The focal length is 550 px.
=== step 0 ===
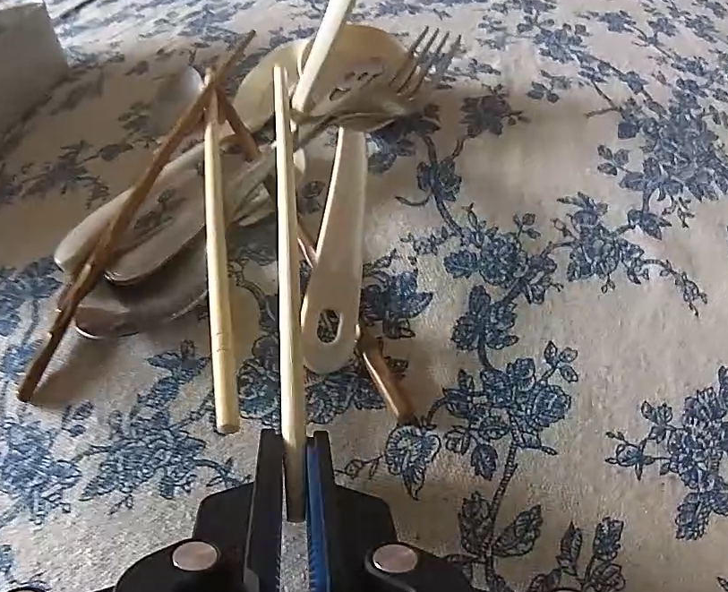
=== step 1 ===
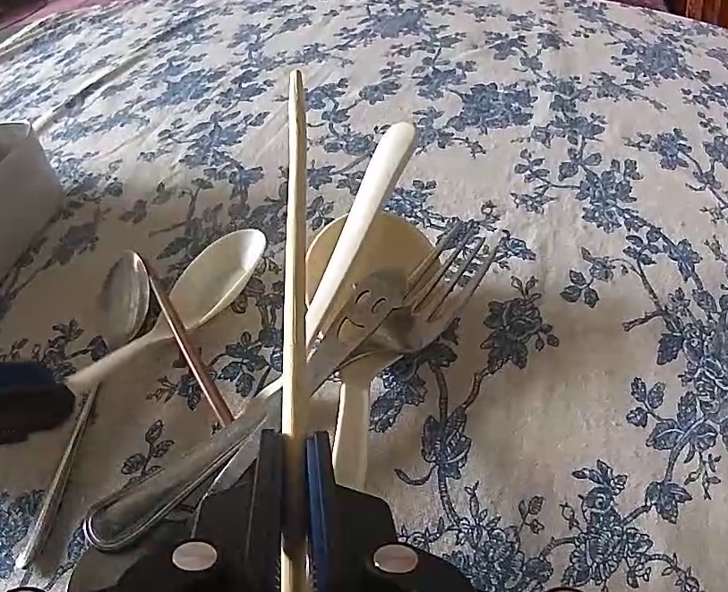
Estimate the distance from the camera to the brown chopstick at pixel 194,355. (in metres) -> 0.211
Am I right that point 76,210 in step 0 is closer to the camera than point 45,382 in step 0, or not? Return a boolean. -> false
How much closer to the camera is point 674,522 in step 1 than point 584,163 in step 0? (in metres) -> 0.057
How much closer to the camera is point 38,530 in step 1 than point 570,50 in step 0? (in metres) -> 0.120
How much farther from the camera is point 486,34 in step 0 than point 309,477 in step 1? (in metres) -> 0.193
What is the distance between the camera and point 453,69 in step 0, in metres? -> 0.267
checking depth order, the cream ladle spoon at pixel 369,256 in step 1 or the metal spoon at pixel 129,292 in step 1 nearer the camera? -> cream ladle spoon
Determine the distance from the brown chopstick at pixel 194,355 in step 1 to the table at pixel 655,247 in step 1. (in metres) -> 0.215
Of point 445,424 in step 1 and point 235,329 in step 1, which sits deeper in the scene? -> point 235,329 in step 1
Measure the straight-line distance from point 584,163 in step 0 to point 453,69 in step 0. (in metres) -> 0.095
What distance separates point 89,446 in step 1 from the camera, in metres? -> 0.188
